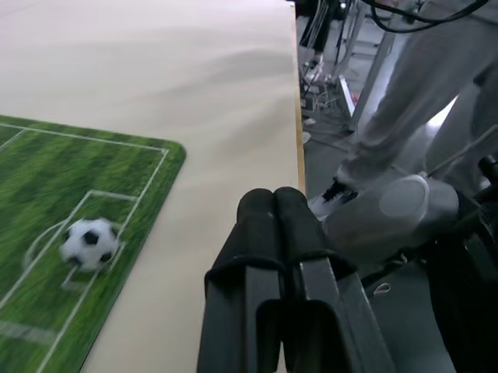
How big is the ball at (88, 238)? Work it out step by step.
Real span ~ 2.2 cm
Edges: (87, 220), (91, 271)
Span in pixels = sqrt((91 - 87)**2 + (271 - 220)**2) = 51 px
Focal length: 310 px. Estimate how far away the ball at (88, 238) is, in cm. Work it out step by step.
Distance = focal length * real span / span in pixels = 310 * 2.2 / 51 = 13.4 cm
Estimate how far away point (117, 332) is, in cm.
11.7
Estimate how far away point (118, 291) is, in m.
0.13
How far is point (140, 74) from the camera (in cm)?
29.3
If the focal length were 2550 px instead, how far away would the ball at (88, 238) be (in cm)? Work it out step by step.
Distance = focal length * real span / span in pixels = 2550 * 2.2 / 51 = 110.0 cm
